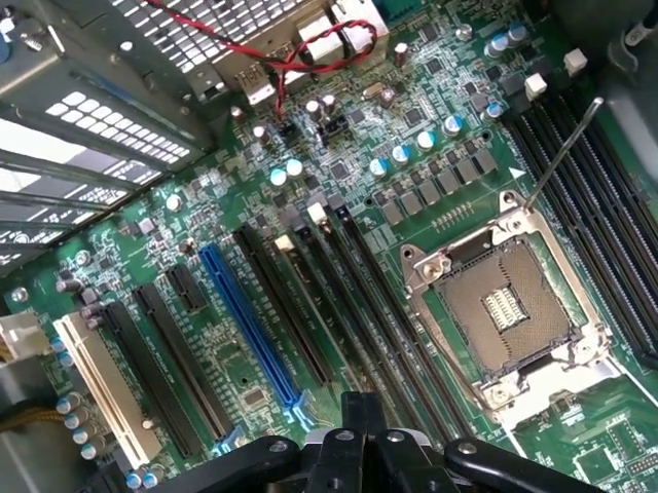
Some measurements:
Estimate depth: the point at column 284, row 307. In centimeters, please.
20.0 centimeters
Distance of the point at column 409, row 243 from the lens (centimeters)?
20.5 centimeters
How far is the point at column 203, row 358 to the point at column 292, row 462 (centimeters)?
13.2 centimeters
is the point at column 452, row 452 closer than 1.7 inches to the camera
Nope
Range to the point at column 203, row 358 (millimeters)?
215 millimeters
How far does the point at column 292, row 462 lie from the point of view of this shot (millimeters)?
97 millimeters
